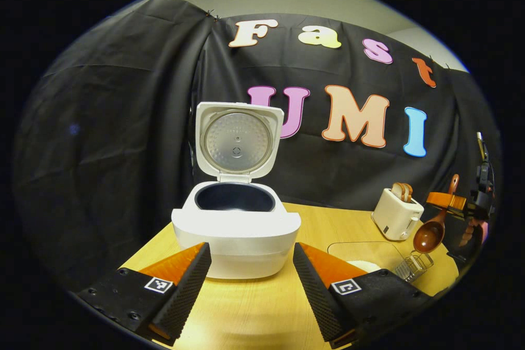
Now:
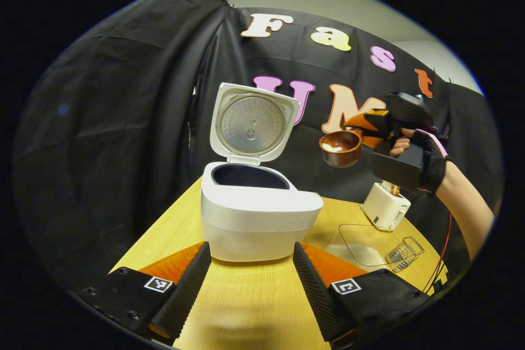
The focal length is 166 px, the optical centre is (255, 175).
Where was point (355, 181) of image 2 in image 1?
[365, 188]
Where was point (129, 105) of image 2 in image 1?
[124, 130]
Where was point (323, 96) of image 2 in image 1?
[320, 100]
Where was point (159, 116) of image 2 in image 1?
[157, 137]
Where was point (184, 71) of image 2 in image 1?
[176, 91]
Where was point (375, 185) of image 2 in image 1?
[385, 191]
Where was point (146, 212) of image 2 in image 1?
[154, 228]
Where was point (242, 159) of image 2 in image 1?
[232, 177]
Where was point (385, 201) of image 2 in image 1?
[395, 209]
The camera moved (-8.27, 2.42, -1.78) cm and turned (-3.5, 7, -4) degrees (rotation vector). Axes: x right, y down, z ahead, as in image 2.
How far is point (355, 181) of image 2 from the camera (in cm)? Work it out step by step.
Match in image 1: (365, 188)
Lens distortion: too large to triangulate
Estimated depth ≈ 74.9 cm
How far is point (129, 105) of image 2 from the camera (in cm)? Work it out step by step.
Match in image 1: (124, 130)
Lens distortion: too large to triangulate
Estimated depth ≈ 37.8 cm
